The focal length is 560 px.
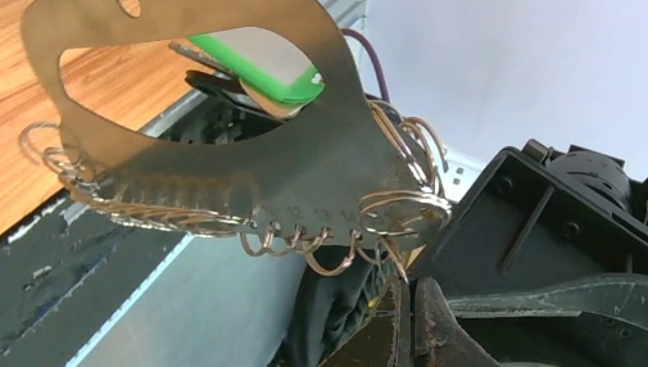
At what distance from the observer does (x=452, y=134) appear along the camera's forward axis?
802mm

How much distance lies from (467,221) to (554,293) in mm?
36

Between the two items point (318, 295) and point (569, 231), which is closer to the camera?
point (569, 231)

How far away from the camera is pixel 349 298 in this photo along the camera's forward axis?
2.819 feet

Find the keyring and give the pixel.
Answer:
(248, 180)

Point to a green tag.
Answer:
[267, 64]

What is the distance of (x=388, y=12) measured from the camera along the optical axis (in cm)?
74.5

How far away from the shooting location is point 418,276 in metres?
0.151

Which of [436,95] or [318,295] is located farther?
[318,295]

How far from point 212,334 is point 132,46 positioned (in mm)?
350

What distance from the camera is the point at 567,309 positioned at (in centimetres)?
16.8

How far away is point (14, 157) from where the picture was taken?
31.5 centimetres

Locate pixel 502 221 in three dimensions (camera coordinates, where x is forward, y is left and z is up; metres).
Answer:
(0.181, -0.060, -0.013)

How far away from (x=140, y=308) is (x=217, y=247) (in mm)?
113

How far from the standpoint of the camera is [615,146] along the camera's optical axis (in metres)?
0.704

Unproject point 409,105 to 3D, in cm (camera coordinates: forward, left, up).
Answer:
(80.7, -12.6, 11.3)

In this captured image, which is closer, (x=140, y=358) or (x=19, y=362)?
(x=19, y=362)

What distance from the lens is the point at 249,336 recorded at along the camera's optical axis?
2.414 feet

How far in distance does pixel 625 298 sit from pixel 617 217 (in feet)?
0.107
